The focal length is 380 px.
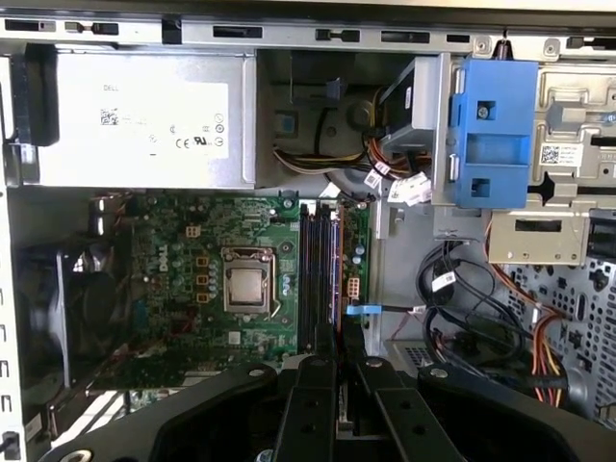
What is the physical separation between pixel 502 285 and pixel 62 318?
0.39 m

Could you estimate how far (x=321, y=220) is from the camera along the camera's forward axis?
1.194 feet

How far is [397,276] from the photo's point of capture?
39.9cm

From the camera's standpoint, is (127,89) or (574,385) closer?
(127,89)

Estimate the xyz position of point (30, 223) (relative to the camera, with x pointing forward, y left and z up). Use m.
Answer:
(0.233, 0.173, 0.007)

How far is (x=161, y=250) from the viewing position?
37.7 cm

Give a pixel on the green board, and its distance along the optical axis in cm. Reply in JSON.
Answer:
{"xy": [184, 280], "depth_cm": 38.1}

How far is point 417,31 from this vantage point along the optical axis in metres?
0.21

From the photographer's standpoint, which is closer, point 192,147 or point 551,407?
point 551,407

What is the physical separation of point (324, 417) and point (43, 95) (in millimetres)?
238

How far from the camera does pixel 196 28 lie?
0.21m

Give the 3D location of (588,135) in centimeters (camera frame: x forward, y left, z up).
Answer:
(22.2, -16.5, 5.9)

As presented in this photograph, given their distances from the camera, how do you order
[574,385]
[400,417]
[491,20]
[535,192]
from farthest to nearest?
[574,385] > [535,192] > [491,20] > [400,417]

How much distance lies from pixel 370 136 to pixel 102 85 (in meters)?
0.19

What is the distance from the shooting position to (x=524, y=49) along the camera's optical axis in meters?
0.21

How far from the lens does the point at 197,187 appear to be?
0.747 ft

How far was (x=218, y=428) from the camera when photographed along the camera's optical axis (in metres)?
0.10

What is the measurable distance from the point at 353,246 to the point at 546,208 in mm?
180
